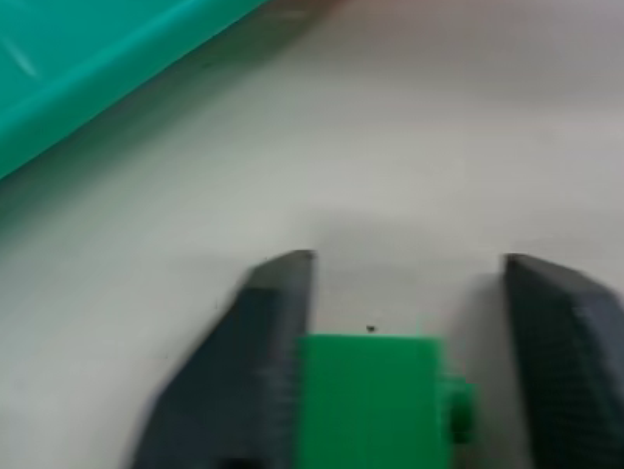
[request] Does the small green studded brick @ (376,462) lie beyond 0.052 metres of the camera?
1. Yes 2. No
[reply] 1.
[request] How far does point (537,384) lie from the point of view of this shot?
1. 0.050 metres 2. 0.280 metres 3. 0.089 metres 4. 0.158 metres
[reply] 3.
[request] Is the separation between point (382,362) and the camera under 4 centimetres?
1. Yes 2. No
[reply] 2.
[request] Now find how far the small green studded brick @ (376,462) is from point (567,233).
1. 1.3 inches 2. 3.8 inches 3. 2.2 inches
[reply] 3.
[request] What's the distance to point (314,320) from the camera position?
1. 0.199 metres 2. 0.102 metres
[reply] 2.
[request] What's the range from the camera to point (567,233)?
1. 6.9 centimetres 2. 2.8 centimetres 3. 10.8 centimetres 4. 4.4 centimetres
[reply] 3.
